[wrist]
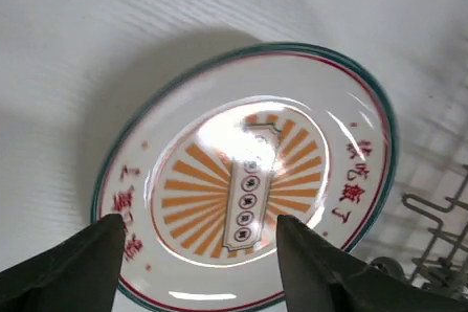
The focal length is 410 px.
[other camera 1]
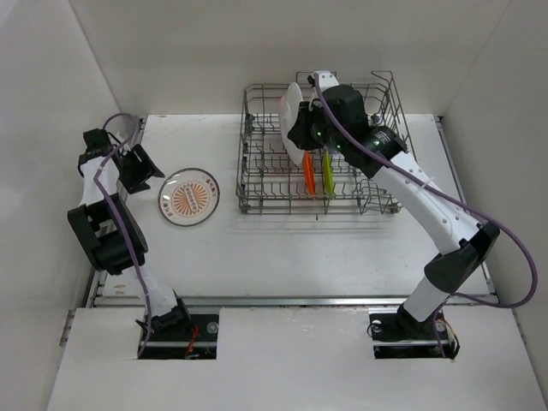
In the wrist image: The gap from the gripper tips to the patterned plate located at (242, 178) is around 4 inches.
